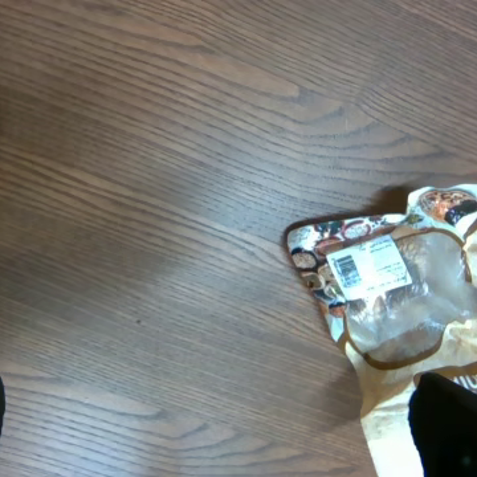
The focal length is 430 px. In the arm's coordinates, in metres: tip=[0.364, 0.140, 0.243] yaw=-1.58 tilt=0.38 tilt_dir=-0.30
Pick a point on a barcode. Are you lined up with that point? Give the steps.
Barcode: at (347, 269)
Going straight down, the gripper lands at: (166, 251)
Error right in the picture ≈ 0.133 m
Error up in the picture ≈ -0.010 m
Picture right, in the arm's axes = (cos(yaw), sin(yaw)) = (cos(-1.58), sin(-1.58)) = (-0.009, -1.000)
Picture up, in the arm's axes = (-sin(yaw), cos(yaw)) = (1.000, -0.009)
Move = error right × picture right + error up × picture up = 0.133 × (-0.009, -1.000) + (-0.010) × (1.000, -0.009) = (-0.011, -0.133) m
Goal = tip + move = (0.364, 0.140) + (-0.011, -0.133) = (0.353, 0.007) m
Length of the move = √((-0.011)² + (-0.133)²) = 0.133 m
Lined up (within 0.02 m)? 0.133 ≥ 0.02, so no
